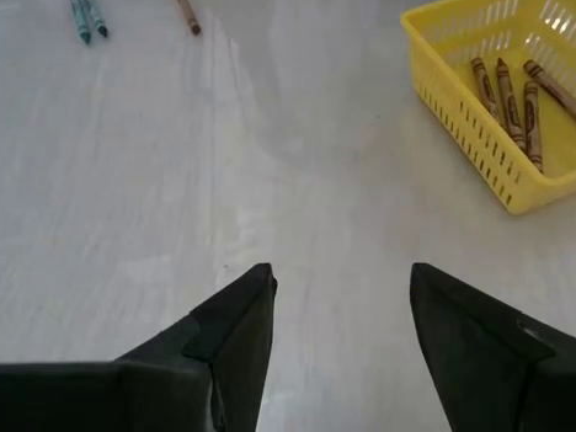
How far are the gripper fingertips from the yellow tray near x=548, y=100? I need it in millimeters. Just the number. 257
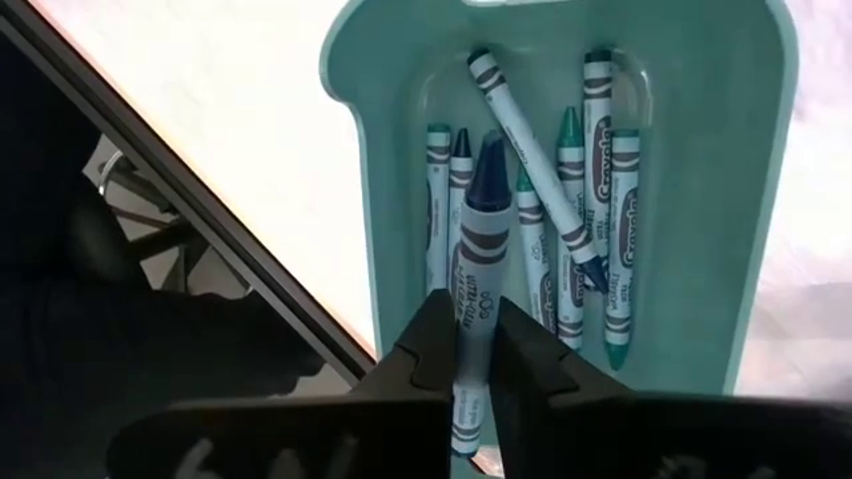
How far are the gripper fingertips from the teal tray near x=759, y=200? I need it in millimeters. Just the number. 68
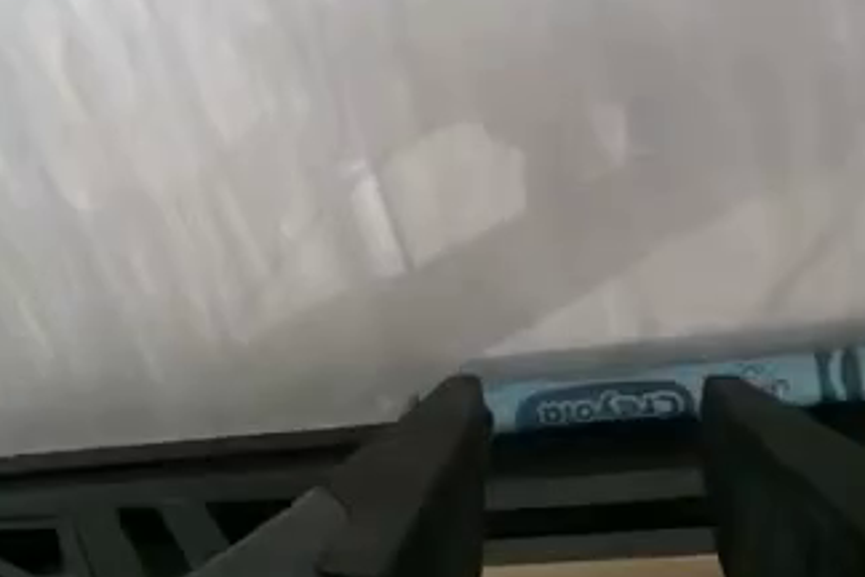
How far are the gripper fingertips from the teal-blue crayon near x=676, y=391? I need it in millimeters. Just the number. 11
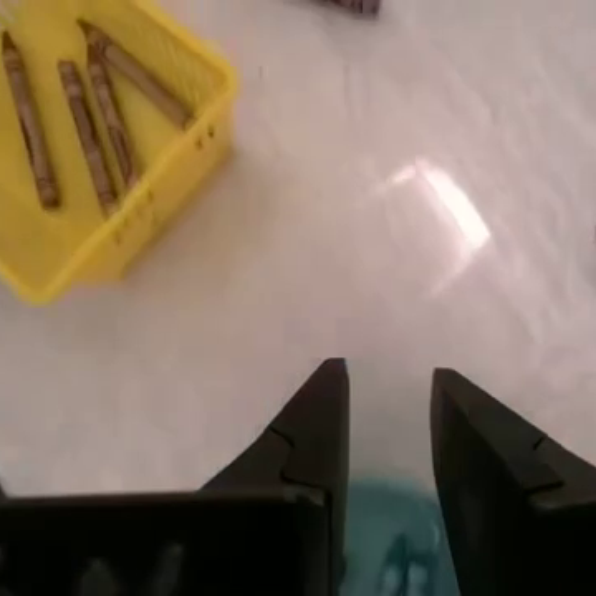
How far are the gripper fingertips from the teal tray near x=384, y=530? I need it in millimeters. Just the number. 143
